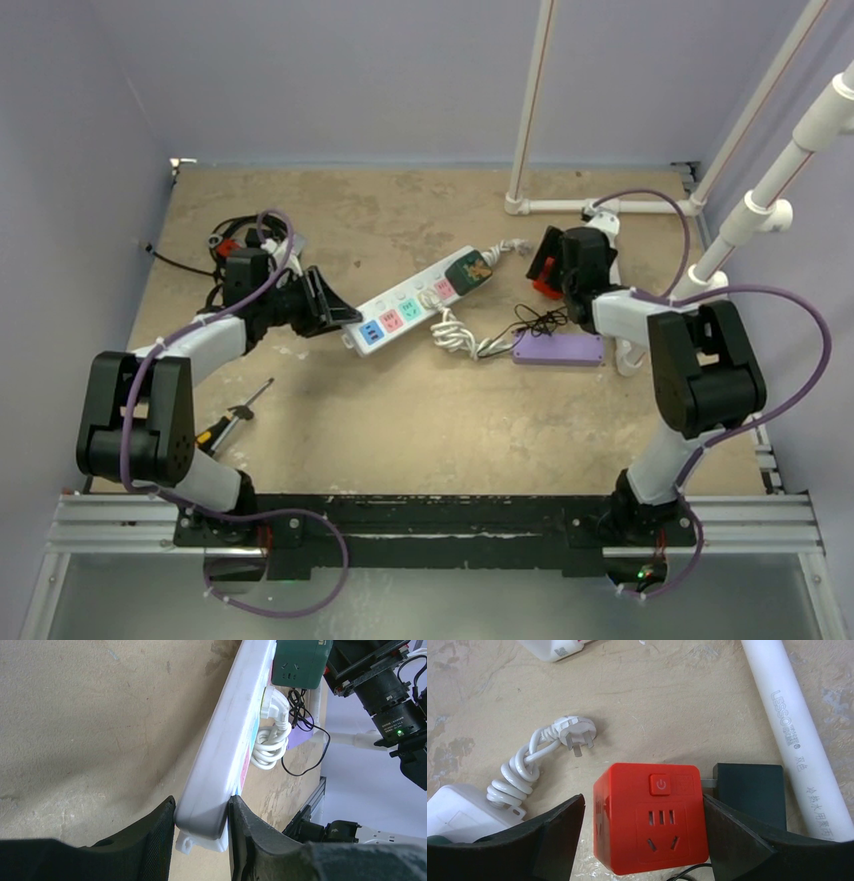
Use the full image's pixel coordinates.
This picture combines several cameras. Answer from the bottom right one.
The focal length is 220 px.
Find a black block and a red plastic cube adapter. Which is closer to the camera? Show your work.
Black block: pixel (749, 790), depth ≈ 14.9 cm
Red plastic cube adapter: pixel (651, 825), depth ≈ 11.7 cm
Compare the depths: 11.7 < 14.9
Closer to the camera: red plastic cube adapter
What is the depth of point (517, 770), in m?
0.19
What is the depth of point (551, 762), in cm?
22.0
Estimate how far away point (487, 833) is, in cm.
17.9
